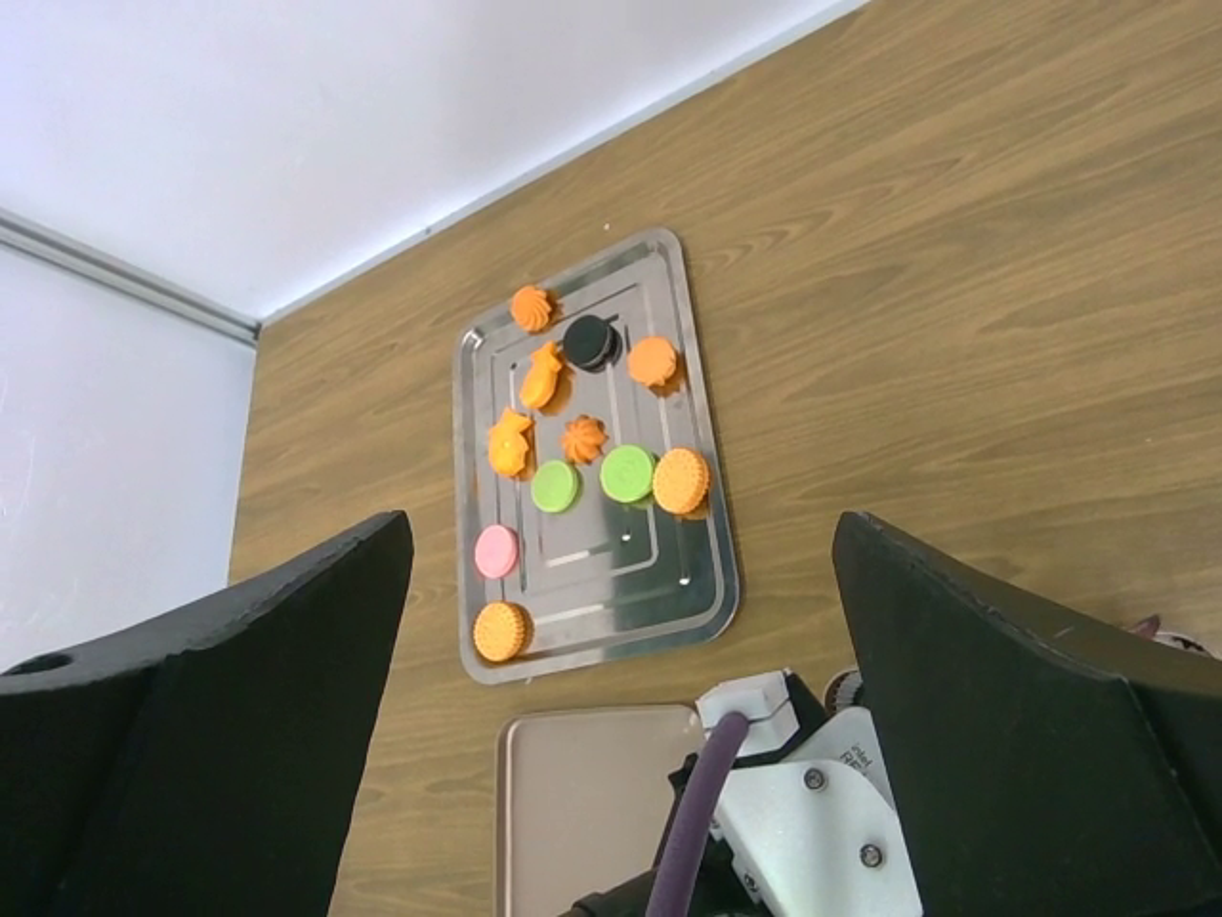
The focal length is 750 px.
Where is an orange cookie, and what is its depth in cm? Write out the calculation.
Pixel: (680, 476)
Opposite edges: (681, 447), (681, 514)
Span in the image = 514 − 447 = 67 px
Actual span ≈ 4.9 cm
Depth = focal length × actual span / span in the image = 750 × 4.9 / 67 = 54.9 cm
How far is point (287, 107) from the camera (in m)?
0.69
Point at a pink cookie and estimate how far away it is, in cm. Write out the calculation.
Pixel: (499, 543)
Opposite edges: (496, 526), (496, 577)
Span in the image = 577 − 526 = 51 px
Actual span ≈ 4.4 cm
Depth = focal length × actual span / span in the image = 750 × 4.4 / 51 = 64.7 cm
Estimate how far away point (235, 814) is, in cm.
8.3
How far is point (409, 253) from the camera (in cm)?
84.3
